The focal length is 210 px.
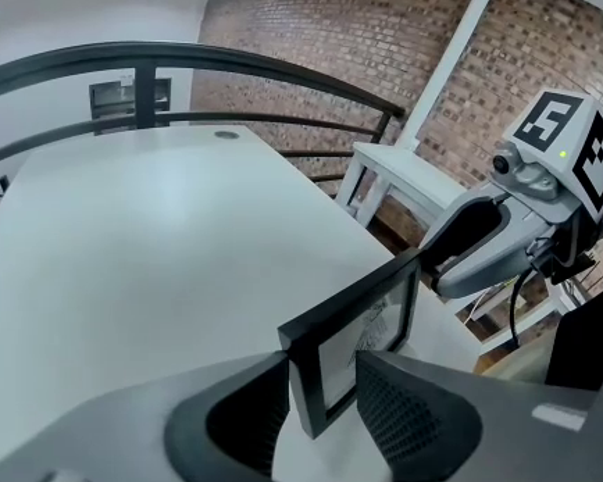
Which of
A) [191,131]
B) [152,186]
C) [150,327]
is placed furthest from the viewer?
[191,131]

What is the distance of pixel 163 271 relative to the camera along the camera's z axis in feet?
0.684

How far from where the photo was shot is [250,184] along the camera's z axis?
1.235ft

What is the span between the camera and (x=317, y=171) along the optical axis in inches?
87.72

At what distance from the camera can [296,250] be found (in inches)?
11.15

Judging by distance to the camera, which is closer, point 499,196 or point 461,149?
point 499,196

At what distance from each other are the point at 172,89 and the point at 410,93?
5.400 meters

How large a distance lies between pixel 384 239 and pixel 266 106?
2.282 metres

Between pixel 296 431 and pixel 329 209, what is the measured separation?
331 mm

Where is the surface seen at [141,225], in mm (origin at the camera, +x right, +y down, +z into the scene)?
(-211, -22, 244)

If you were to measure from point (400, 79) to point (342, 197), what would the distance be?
116.3 centimetres

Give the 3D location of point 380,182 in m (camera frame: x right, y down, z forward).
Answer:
(0.561, -0.429, 1.423)

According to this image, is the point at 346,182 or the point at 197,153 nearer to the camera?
the point at 197,153

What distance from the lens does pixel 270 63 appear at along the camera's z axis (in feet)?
2.069

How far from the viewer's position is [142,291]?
0.609ft

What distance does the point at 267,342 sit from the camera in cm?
18.1

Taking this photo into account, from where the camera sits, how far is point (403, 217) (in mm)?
1580

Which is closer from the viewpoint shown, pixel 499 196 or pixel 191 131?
pixel 499 196

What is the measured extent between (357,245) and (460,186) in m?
1.069

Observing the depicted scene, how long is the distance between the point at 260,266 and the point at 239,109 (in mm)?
3592

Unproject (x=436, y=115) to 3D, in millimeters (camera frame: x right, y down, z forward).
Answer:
(921, -894, 1167)

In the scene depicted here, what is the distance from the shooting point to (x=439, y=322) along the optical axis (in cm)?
24.1

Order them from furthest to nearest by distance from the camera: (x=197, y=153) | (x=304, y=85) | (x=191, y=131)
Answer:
1. (x=304, y=85)
2. (x=191, y=131)
3. (x=197, y=153)
